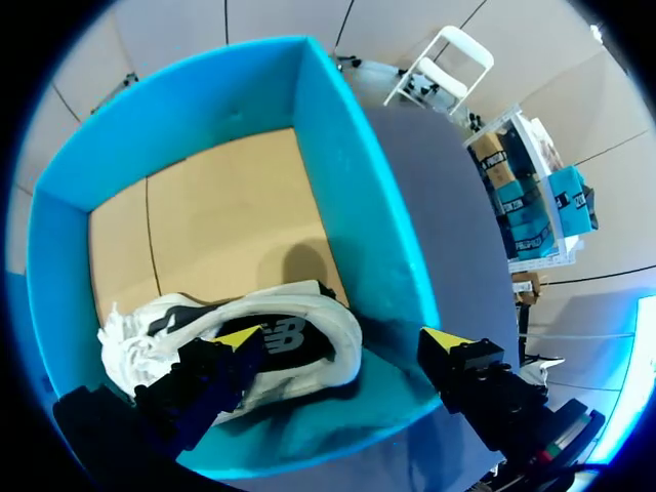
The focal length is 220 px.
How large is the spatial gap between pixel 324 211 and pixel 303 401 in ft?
0.594

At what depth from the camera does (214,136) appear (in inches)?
7.73

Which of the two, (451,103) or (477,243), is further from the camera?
(451,103)

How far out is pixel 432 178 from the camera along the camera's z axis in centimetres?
29.6

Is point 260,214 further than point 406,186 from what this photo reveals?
No

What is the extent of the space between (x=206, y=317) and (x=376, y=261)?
0.393ft

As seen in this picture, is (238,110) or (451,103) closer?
(238,110)

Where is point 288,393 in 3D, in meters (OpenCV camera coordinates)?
(-0.037, 0.096, 0.122)

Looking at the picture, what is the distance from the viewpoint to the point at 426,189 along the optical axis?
0.951 ft

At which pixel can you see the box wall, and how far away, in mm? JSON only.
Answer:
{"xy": [354, 205], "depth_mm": 151}

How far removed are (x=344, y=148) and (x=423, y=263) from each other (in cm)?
9.0

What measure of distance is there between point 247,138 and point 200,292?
0.191 m

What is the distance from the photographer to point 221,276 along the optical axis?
0.663 ft

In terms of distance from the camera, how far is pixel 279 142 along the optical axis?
236 mm

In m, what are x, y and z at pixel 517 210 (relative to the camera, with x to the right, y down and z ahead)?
(0.918, -0.219, 0.847)

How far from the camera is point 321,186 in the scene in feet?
0.673

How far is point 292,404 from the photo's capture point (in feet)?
0.472

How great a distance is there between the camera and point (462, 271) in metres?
0.287
